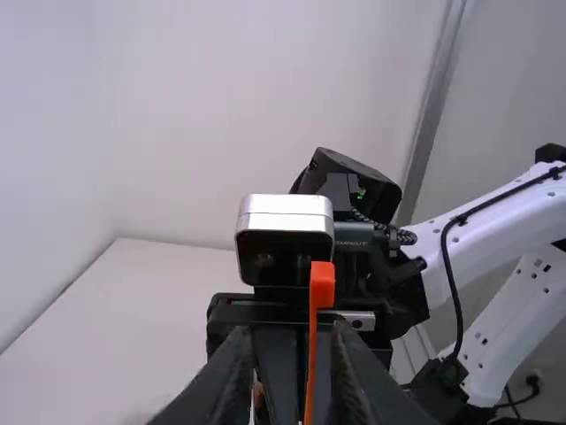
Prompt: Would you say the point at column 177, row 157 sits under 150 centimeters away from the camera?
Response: Yes

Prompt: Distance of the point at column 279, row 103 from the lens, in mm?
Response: Approx. 827 millimeters

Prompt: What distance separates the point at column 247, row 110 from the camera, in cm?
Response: Approx. 83.6 centimeters

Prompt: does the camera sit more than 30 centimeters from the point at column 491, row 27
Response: Yes

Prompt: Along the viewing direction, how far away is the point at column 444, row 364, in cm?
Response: Approx. 41.7 centimeters

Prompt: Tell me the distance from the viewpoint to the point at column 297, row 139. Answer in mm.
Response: Approx. 862 millimeters

